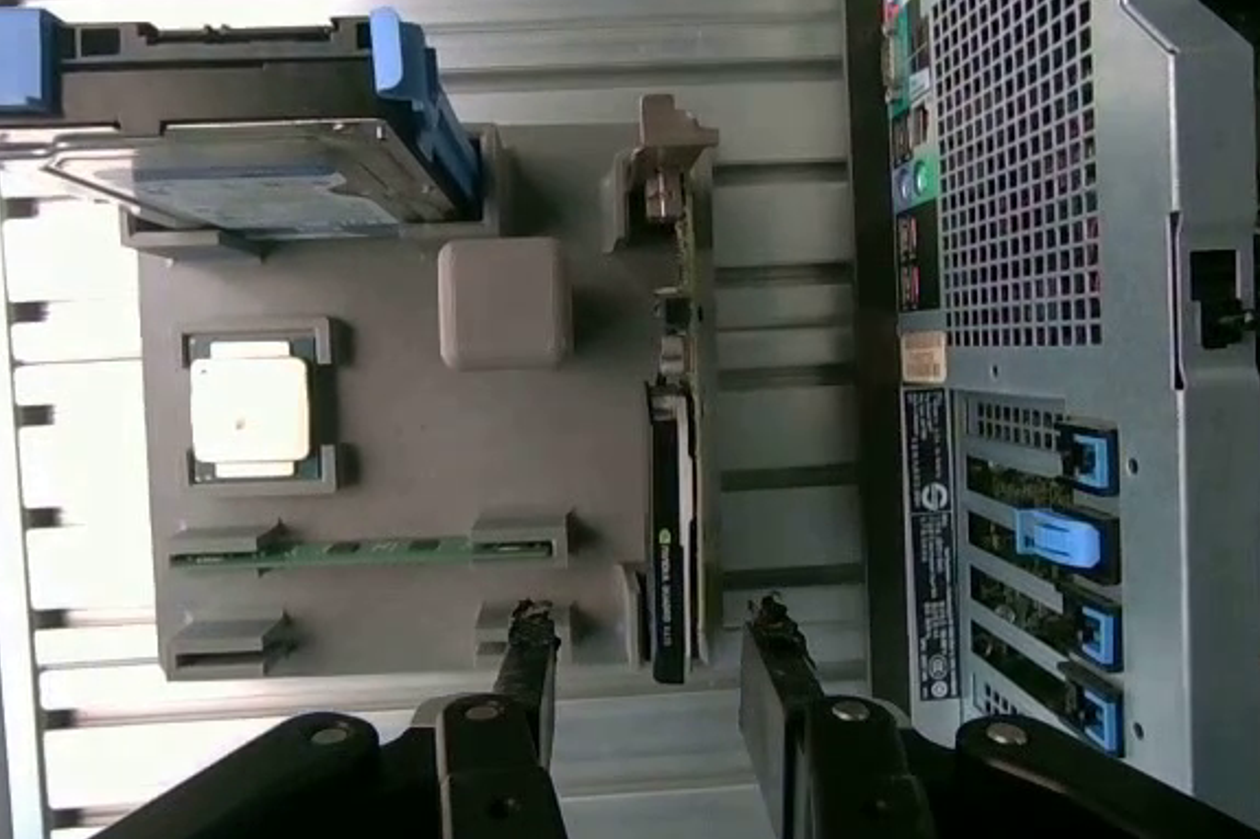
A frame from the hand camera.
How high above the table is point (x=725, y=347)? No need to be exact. It's 0 millimetres up.
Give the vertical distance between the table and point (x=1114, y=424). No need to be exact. It's 144 millimetres up.
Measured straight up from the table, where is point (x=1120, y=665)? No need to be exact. It's 145 millimetres up.
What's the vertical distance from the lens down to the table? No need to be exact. The camera is at 336 millimetres.
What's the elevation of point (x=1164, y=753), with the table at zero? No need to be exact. It's 158 millimetres up.
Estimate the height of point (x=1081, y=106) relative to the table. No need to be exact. Its height is 136 millimetres.
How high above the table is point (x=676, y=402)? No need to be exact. It's 77 millimetres up.
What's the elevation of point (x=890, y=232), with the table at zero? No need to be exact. Its height is 16 millimetres.
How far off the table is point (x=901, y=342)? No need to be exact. Its height is 19 millimetres.
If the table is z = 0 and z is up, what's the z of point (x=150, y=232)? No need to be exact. It's 47 millimetres up.
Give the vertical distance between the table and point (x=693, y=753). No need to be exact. It's 0 millimetres up.
